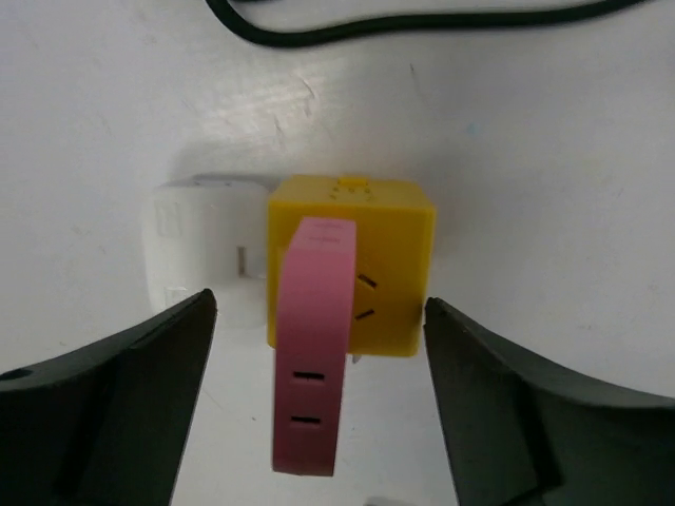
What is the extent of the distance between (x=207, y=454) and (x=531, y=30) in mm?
284

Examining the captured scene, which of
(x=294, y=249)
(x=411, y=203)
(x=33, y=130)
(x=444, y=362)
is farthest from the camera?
(x=33, y=130)

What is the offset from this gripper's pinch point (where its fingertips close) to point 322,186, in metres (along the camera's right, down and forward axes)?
(0.000, -0.046, 0.019)

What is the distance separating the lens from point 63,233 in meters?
0.210

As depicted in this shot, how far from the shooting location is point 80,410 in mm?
73

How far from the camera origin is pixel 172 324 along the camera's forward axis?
0.367 feet

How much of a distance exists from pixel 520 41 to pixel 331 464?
17.7 centimetres

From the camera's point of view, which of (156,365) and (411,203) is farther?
(411,203)

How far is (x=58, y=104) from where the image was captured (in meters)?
0.189

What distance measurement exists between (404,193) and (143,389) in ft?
0.366

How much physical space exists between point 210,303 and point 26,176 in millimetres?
132

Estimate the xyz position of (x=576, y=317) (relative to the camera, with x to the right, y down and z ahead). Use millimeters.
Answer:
(125, 32, 213)

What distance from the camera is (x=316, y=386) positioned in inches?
3.73

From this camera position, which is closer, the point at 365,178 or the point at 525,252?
the point at 365,178

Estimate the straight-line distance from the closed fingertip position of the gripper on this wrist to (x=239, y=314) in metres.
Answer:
0.052

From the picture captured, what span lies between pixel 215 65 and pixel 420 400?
201mm

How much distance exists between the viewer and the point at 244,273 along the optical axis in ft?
0.589

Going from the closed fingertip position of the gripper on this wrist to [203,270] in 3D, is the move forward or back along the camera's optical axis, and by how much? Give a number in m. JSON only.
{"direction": "forward", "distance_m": 0.027}

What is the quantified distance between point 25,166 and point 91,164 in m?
0.033

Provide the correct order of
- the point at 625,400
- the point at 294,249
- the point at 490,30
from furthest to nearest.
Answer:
the point at 490,30
the point at 294,249
the point at 625,400

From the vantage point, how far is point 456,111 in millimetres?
182

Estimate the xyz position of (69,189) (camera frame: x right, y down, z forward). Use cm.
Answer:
(-13.2, -3.3, 20.2)

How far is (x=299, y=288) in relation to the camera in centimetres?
9.1

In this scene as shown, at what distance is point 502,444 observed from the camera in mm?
81

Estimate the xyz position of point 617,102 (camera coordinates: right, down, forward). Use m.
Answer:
(0.123, -0.067, 0.178)

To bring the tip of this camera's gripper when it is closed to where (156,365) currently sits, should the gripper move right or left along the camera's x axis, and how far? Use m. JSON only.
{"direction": "left", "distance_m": 0.039}

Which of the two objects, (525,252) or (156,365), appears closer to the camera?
(156,365)
